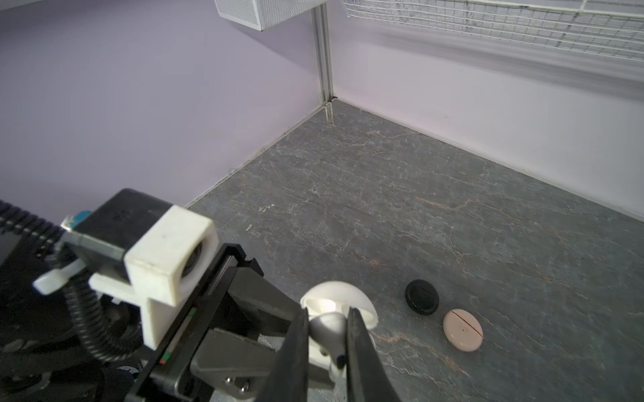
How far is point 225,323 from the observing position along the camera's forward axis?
0.155m

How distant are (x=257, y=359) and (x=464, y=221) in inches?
17.27

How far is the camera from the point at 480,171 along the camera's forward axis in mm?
507

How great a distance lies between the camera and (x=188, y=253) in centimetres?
9.8

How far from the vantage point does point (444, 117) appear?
574mm

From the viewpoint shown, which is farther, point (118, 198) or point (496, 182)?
point (496, 182)

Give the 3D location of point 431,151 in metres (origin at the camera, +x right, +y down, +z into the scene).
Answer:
(0.264, -0.096, 0.564)

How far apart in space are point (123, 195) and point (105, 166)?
1.552 feet

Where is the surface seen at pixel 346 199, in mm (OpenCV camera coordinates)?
(48, 13, 504)

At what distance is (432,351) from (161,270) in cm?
36.9

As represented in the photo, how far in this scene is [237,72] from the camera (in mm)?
549

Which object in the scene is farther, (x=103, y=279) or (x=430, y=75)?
(x=430, y=75)

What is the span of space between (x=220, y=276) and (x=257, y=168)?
461 millimetres

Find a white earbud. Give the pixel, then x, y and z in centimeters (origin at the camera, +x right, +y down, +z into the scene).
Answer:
(329, 328), at (0.1, 5.1, 9.0)

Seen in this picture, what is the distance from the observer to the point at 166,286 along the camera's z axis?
9.3 cm

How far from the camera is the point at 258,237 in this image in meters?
0.471

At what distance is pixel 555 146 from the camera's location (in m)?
0.454

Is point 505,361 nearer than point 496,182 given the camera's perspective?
Yes
